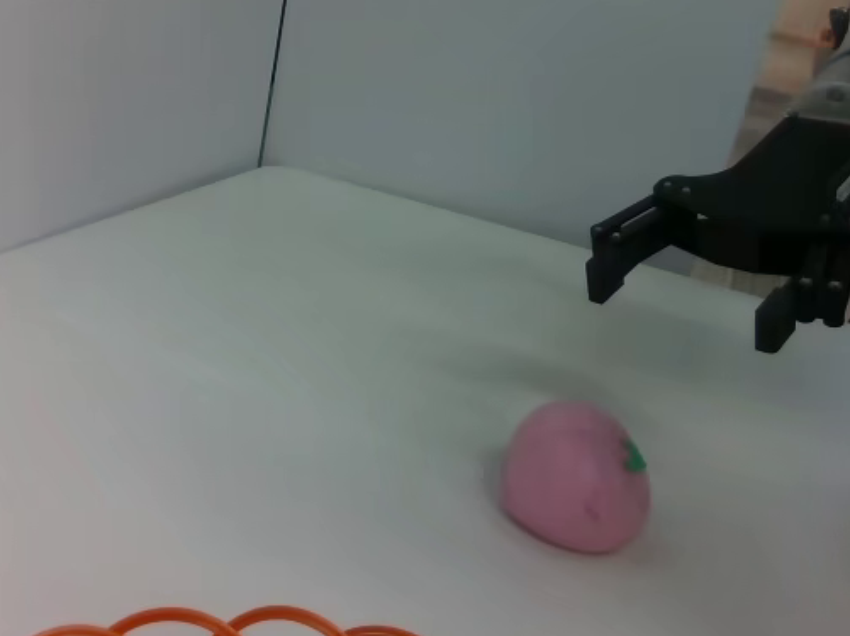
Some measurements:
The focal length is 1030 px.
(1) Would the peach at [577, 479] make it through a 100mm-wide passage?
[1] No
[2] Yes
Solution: [2]
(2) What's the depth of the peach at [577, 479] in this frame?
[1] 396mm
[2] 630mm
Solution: [1]
